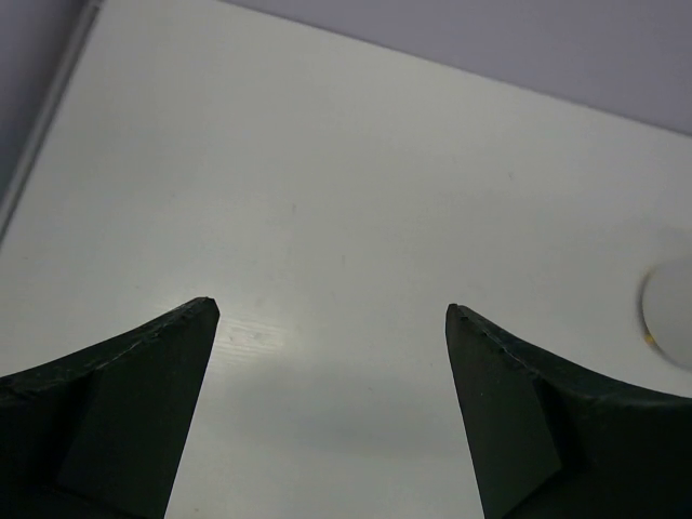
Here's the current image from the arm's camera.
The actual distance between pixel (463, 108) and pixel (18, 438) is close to 24.4 inches.
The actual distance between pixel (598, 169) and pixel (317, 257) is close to 16.9 inches.
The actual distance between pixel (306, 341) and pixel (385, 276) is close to 4.8 inches.
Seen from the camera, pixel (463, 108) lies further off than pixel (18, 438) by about 20.9 inches.
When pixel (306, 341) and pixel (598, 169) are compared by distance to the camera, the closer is pixel (306, 341).
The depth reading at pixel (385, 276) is 20.3 inches.
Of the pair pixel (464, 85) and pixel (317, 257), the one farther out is pixel (464, 85).
